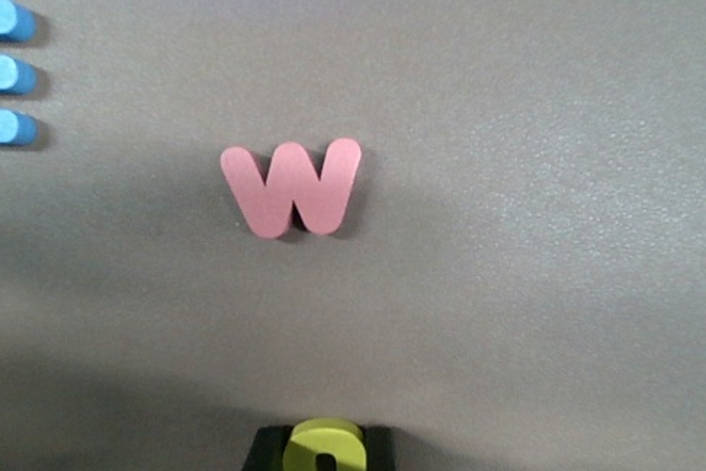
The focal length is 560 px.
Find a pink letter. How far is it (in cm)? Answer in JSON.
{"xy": [266, 199], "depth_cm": 14.4}
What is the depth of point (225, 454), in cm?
15.8
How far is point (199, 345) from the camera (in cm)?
15.6
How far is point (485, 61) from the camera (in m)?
0.148
